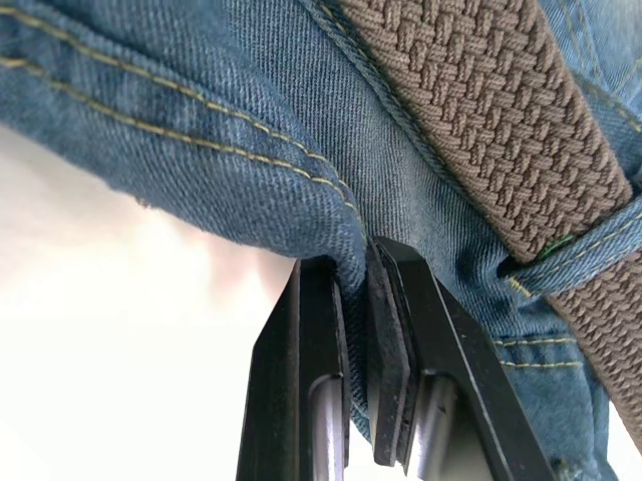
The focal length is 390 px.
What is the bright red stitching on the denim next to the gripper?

The stitching there isn't bright red; it's a yellowish tan, in two rows along the denim.

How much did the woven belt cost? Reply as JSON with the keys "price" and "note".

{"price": null, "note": "The photo can't show what the belt cost."}

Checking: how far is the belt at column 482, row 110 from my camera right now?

Approximately 0.083 m

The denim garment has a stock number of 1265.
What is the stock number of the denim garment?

1265

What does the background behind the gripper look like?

A plain, bright white surface

